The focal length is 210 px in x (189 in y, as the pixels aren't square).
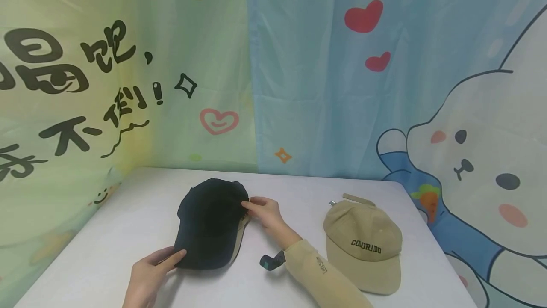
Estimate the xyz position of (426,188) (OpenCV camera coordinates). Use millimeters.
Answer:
(502, 120, 661)

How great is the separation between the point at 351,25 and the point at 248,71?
10.47 inches

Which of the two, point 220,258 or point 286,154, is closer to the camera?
point 220,258

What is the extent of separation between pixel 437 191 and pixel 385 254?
0.978 ft

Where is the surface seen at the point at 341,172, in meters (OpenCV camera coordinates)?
(0.270, 0.074, 0.762)

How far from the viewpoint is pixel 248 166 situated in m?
0.793

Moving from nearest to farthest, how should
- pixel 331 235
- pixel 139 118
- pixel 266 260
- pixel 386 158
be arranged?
pixel 266 260 < pixel 331 235 < pixel 139 118 < pixel 386 158

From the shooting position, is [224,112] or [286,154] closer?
[224,112]

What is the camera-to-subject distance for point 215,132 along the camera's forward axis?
69.7 centimetres

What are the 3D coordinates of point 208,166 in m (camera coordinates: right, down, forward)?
(-0.222, 0.051, 0.810)

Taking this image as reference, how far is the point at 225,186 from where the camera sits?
0.609 metres

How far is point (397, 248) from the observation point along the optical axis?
1.753ft

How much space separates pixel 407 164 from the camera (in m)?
0.668

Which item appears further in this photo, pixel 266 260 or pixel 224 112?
pixel 224 112

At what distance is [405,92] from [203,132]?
0.604 meters

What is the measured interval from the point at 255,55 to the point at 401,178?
65.5 centimetres

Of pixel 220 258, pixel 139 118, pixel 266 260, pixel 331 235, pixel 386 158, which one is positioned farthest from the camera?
pixel 386 158

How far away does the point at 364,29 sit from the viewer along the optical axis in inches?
18.60

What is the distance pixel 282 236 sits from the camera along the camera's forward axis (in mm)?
475

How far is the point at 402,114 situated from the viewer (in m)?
0.590

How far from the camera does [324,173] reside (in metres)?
0.770

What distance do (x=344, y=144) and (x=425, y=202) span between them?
33.6 centimetres

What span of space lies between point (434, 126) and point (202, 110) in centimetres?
65.7
